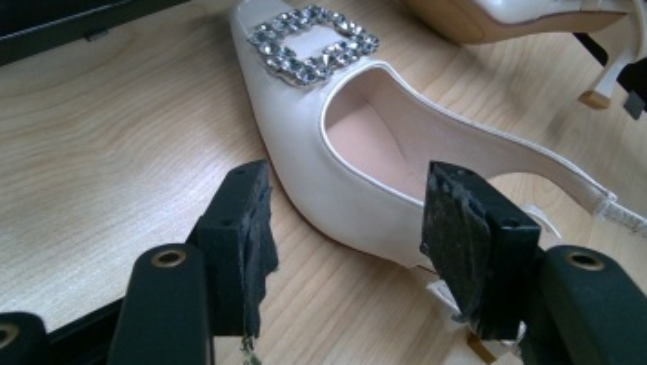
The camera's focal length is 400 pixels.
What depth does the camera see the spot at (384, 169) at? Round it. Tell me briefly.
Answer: 0.22 m, roughly.
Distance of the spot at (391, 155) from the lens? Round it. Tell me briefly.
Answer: The camera is 0.23 m from the spot at (391, 155).
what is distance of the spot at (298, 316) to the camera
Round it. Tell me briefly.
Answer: Roughly 0.16 m.
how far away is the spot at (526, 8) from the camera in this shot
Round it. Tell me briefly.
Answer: It's 0.27 m away.
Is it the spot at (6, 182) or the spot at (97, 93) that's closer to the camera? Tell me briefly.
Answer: That's the spot at (6, 182).
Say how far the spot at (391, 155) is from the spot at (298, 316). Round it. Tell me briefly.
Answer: Around 0.11 m, point to point.
